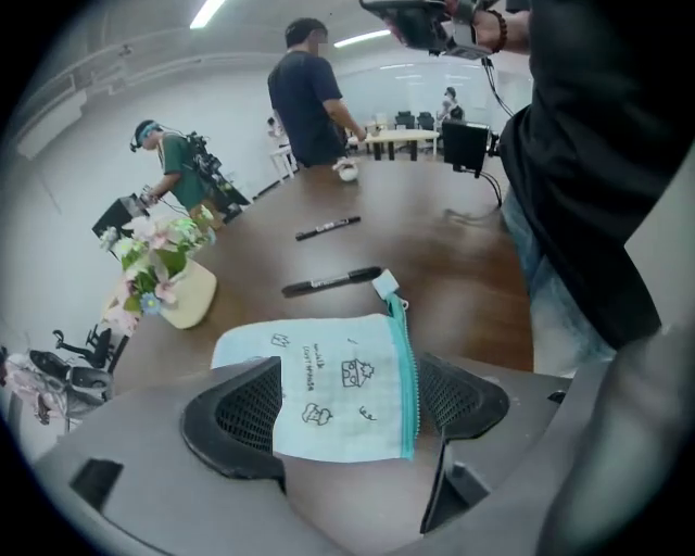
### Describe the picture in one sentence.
A fisheye view from a gripper shows a brown table with a light blue zip pouch, two black markers and a pot of flowers, with people standing around the room.

### How distant is the table at column 456, row 272 from pixel column 317, row 264?
21.8 centimetres.

### How far is the table at column 456, row 272 from where the picture was taken?
21.6 centimetres.

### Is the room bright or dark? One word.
Bright

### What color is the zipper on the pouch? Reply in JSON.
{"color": "teal"}

### please estimate depth for pixel column 421, row 283
21.5 centimetres.

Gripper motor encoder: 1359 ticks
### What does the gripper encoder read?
1359 ticks

### Depth to pixel column 240, row 239, please.
38.9 centimetres.

